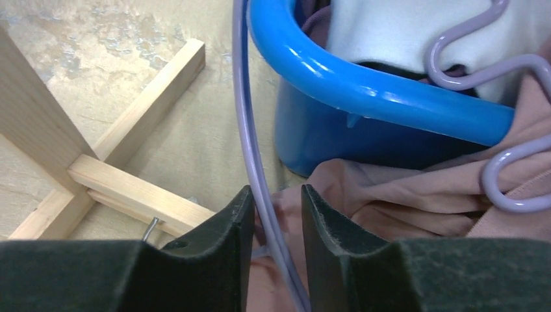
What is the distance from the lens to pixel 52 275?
3.2cm

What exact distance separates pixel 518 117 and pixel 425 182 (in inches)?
1.43

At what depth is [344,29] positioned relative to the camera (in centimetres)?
11.2

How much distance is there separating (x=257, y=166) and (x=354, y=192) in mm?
51

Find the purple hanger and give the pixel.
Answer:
(245,129)

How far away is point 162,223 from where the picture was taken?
6.54 inches

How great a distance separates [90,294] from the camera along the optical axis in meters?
0.030

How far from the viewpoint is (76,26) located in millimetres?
239

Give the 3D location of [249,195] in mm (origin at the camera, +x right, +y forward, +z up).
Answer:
(-14, 124, -15)

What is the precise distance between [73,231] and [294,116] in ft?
0.476

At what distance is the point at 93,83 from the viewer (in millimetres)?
216

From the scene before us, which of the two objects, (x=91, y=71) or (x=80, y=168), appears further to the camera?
(x=91, y=71)

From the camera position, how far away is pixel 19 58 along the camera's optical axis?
106 millimetres

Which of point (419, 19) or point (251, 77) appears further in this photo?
point (251, 77)

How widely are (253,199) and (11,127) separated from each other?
3.99 inches

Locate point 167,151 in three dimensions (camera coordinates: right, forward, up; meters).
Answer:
(-0.081, 0.202, 0.007)

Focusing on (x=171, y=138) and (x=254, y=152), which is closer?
(x=254, y=152)

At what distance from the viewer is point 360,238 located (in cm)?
7.8
